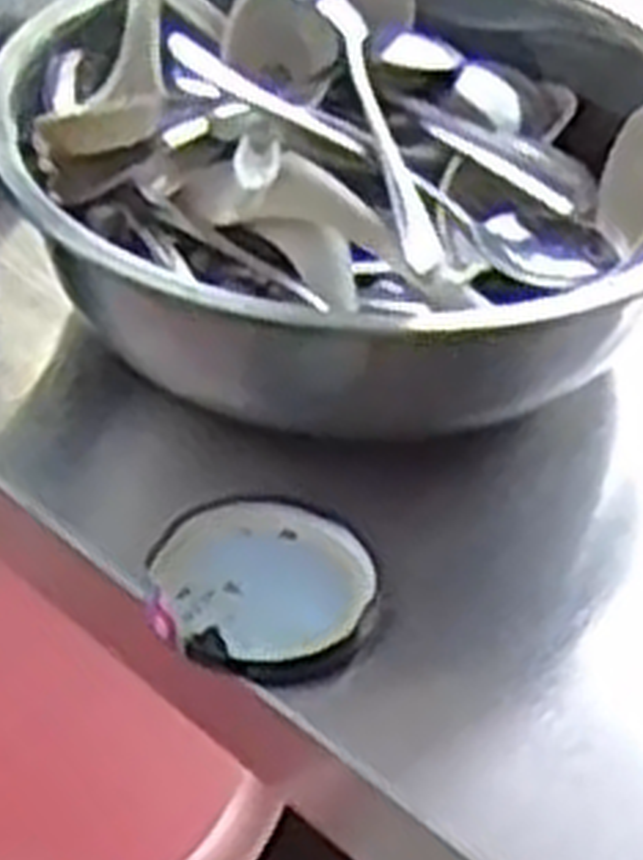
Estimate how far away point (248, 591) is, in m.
0.53
